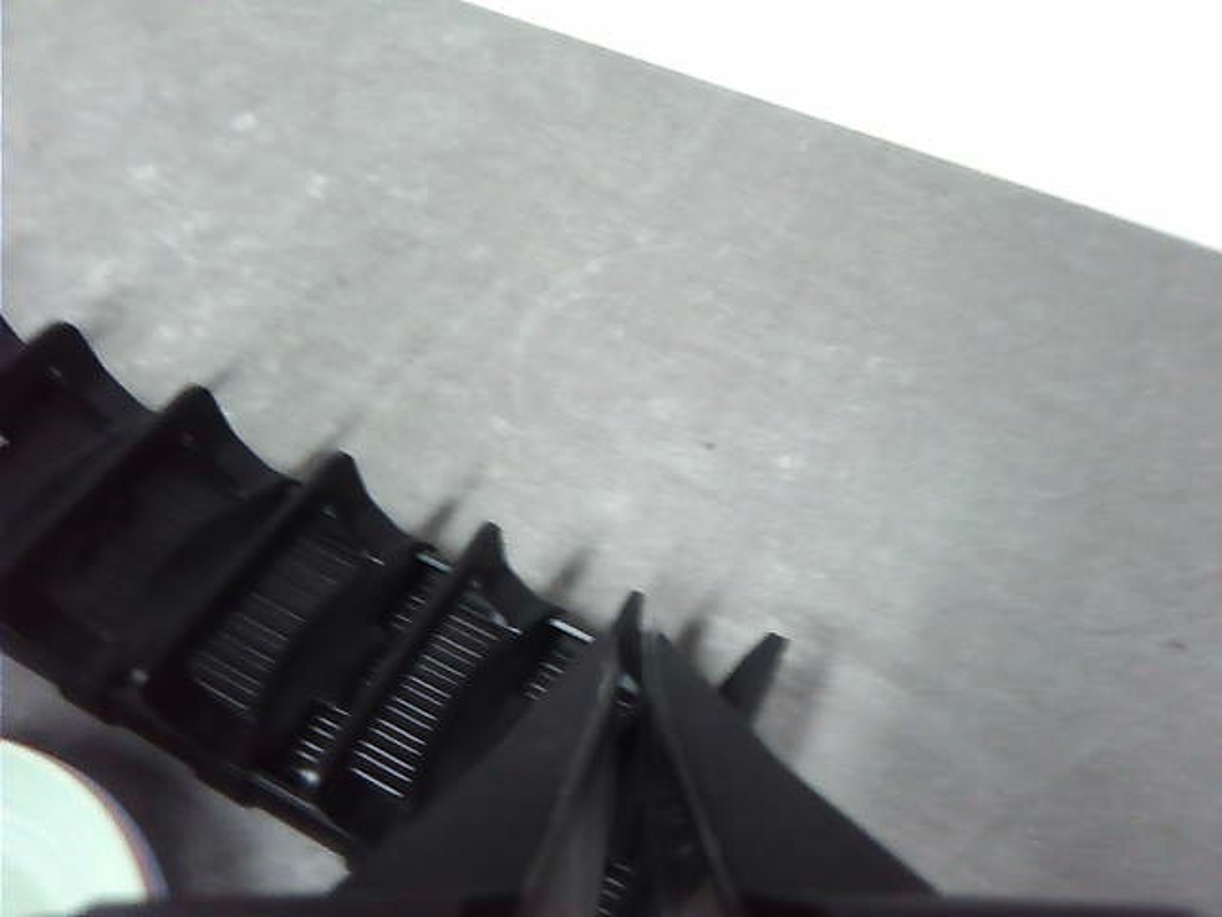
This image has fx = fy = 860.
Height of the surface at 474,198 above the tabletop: 0.000 m
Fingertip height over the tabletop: 0.227 m
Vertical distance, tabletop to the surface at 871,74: 0.039 m
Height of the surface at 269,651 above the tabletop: 0.023 m
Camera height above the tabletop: 0.345 m
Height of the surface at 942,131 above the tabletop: 0.018 m
